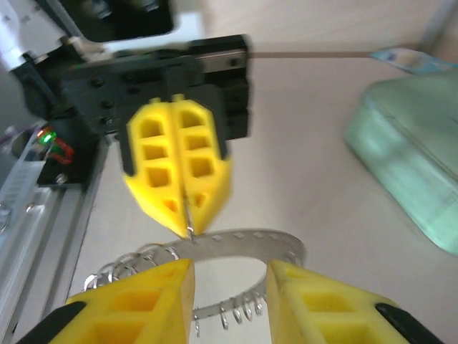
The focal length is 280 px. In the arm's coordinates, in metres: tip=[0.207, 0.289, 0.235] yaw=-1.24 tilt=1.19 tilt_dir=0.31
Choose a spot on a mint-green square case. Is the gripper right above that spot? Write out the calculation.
Mint-green square case: pixel (415, 150)
Where the gripper would land: below the picture
Offset right in the picture ~ 0.236 m
Offset up in the picture ~ 0.213 m
Picture right, in the arm's axes = (cos(yaw), sin(yaw)) = (cos(-1.24), sin(-1.24)) = (0.325, -0.946)
Picture up, in the arm's axes = (-sin(yaw), cos(yaw)) = (0.946, 0.325)
Move = offset right * picture right + offset up * picture up = 0.236 * (0.325, -0.946) + 0.213 * (0.946, 0.325) = (0.278, -0.154) m
New position = tip + move = (0.207, 0.289) + (0.278, -0.154) = (0.485, 0.135) m
Length of the move = sqrt(0.278**2 + (-0.154)**2) = 0.318 m
Lined up (within 0.02 m)? 0.318 >= 0.02, so no
